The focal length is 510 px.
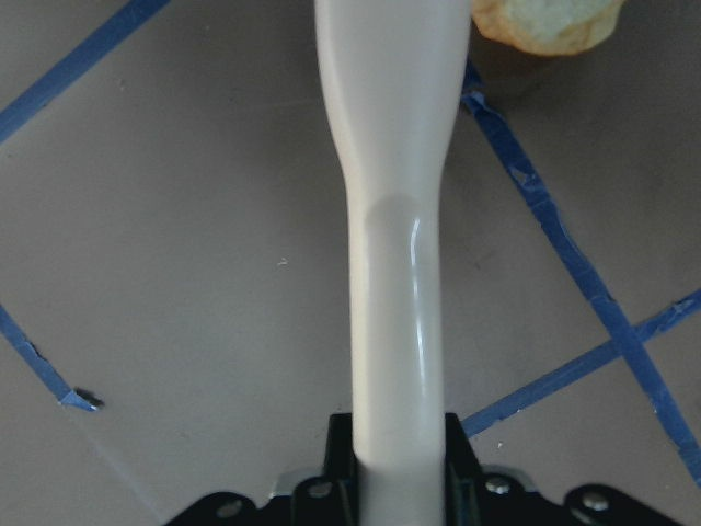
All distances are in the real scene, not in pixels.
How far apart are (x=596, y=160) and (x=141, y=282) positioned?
21.0 centimetres

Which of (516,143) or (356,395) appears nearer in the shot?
(356,395)

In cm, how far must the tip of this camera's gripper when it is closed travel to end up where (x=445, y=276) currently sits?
9.2

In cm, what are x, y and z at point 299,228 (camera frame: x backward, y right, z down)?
(-22.9, -2.4, -1.6)

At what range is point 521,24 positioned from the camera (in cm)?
17.9

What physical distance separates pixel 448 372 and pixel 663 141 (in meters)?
0.135

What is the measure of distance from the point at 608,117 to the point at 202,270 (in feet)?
0.618

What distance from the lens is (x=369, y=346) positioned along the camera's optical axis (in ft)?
0.404

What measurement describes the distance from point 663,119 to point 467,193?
83 mm

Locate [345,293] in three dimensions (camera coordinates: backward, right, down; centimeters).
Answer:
(-23.5, -0.4, 1.3)

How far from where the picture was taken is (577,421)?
243 millimetres

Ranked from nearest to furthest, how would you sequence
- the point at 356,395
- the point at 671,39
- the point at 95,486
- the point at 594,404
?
1. the point at 356,395
2. the point at 671,39
3. the point at 594,404
4. the point at 95,486

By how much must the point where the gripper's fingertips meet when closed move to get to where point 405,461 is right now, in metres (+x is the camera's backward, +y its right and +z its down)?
(0.038, 0.000, -0.010)

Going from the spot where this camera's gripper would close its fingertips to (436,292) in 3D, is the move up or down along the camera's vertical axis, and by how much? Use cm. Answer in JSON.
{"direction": "up", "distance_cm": 5.1}

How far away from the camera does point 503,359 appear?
0.238 m

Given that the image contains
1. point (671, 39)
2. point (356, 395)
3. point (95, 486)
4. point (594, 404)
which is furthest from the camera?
point (95, 486)

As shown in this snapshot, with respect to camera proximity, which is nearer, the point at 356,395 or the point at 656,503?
the point at 356,395

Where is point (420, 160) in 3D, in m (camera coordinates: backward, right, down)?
(-0.121, 0.016, -0.025)

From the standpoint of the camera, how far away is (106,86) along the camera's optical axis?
219 millimetres

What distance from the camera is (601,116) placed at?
20.8 cm

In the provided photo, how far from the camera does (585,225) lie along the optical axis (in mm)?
220

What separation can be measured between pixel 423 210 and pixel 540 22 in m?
0.103

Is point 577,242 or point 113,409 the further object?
point 113,409

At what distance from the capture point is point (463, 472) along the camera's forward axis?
12.2 centimetres

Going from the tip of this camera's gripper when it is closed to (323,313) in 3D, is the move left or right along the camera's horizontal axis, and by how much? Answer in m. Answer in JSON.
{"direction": "left", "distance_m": 0.026}

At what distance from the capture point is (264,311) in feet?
0.788

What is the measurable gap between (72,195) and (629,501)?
0.239 metres
